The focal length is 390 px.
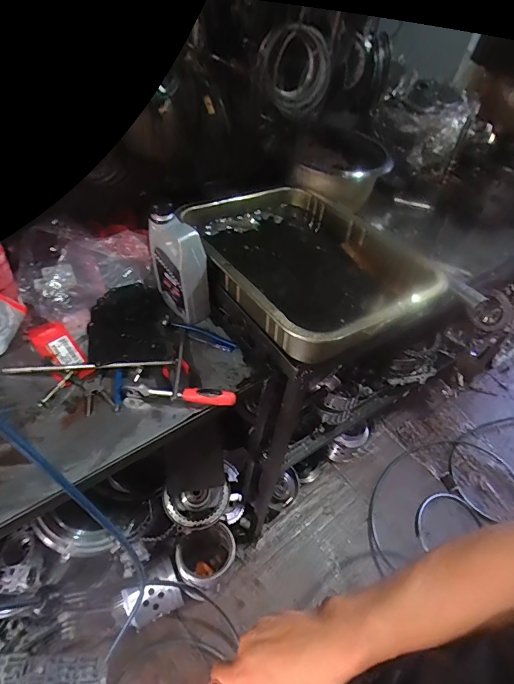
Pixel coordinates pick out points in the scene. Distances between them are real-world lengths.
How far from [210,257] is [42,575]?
2.269ft

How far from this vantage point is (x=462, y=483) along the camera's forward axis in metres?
1.412

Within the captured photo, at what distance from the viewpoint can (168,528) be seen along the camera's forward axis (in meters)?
0.921

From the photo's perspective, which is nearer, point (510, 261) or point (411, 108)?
point (510, 261)

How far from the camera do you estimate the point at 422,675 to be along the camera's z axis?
316 mm

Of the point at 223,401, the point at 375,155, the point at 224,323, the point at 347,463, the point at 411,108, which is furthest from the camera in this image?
the point at 347,463

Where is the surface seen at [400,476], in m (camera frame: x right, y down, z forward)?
(0.512, 0.480, 1.405)

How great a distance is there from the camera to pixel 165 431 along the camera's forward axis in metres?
0.636

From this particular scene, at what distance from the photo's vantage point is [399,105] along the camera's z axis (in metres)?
1.257

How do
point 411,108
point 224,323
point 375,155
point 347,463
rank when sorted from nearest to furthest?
point 224,323
point 375,155
point 411,108
point 347,463

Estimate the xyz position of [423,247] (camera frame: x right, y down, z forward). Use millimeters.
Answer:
(476, -271, 1124)

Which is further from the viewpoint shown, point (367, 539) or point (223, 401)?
point (367, 539)

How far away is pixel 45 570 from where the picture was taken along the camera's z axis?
2.548 ft

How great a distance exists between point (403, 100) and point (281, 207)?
64.3 centimetres

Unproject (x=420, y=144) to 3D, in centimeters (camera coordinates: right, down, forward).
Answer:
(50.3, -60.8, 121.1)

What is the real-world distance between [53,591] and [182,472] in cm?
30.3

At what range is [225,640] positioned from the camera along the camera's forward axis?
3.567ft

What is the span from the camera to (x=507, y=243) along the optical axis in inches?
40.63

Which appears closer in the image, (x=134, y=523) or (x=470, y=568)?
(x=470, y=568)

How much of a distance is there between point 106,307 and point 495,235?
0.997 m

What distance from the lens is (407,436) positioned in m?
1.517

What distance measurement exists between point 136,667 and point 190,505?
523 mm

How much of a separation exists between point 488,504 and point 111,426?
134.5 cm
